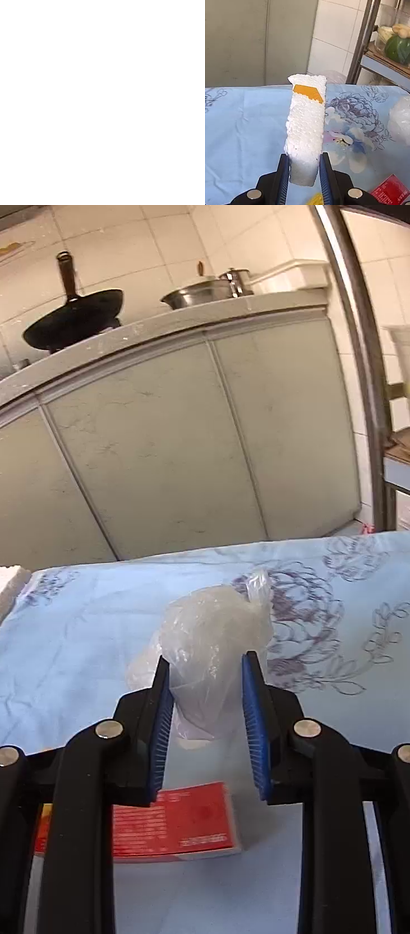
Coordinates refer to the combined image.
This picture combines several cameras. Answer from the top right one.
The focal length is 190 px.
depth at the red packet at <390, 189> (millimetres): 209
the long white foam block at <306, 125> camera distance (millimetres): 132
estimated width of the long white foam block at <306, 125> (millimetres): 26
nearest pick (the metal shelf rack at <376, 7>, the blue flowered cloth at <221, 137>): blue flowered cloth
